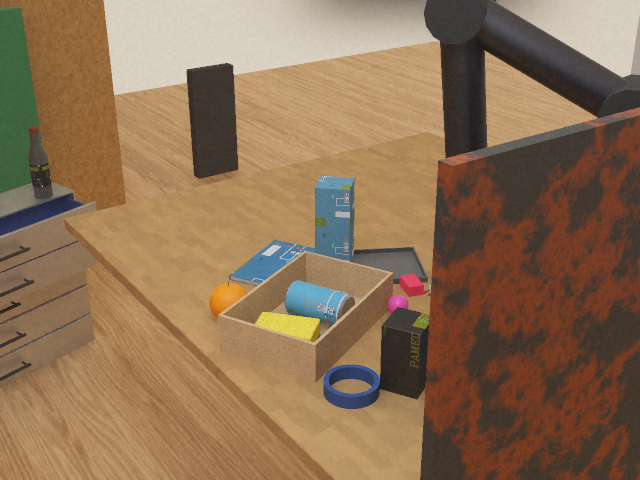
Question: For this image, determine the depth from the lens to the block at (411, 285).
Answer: 5.6 ft

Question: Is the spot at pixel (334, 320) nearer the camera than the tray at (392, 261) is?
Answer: Yes

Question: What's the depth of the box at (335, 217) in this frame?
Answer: 5.6 ft

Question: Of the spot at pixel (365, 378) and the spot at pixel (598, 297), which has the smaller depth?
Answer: The spot at pixel (598, 297)

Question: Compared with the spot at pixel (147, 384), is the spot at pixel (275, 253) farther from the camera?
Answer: No

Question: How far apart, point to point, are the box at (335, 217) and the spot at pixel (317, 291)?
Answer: 0.6 ft

